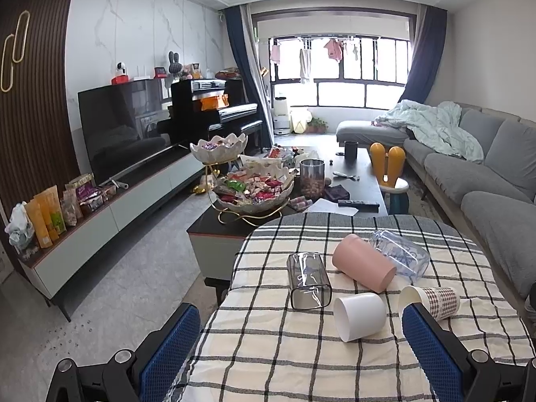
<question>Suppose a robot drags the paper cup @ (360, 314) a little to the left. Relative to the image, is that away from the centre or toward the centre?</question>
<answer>toward the centre</answer>
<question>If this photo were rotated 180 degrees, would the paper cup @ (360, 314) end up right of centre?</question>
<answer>no</answer>
